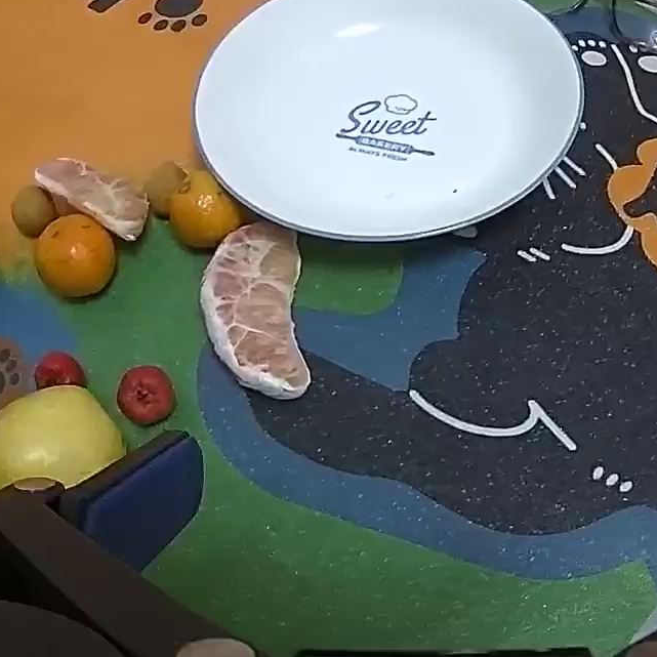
(1) hey, in this photo is the peeled pomelo segment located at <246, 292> on the left or right side of the white plate located at <382, 103>?
Solution: Left
(2) Relative to the photo, should the peeled pomelo segment be pushed down or up so it arrives at the white plate located at <382, 103>?
Solution: Up
(3) Does the width of the peeled pomelo segment fall short of 7cm?
Solution: Yes
